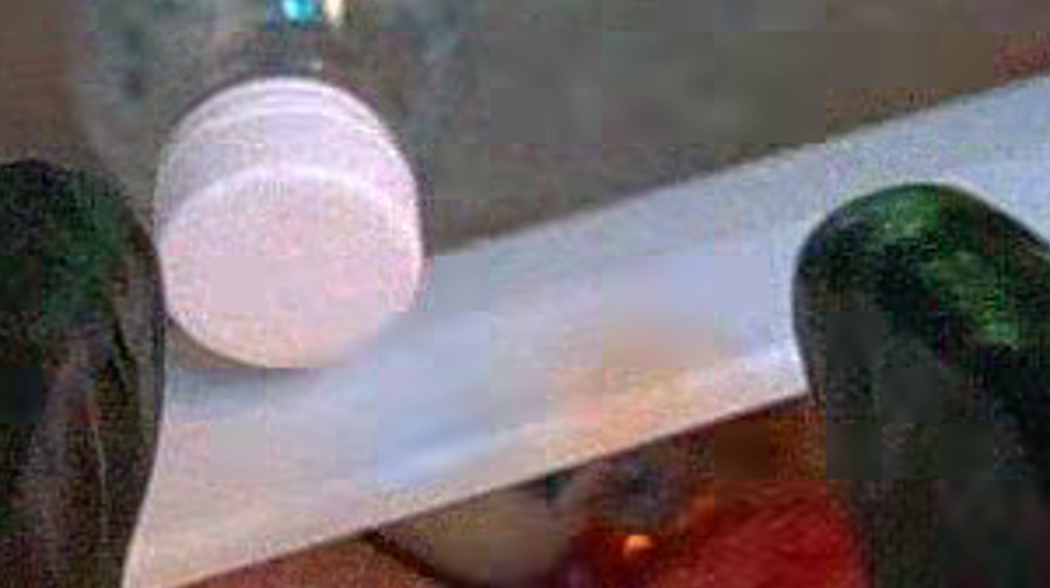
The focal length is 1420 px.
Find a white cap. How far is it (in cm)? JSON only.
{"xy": [288, 232], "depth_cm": 14.6}
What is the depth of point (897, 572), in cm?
9.1
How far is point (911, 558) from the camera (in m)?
0.088
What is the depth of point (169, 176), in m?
0.151
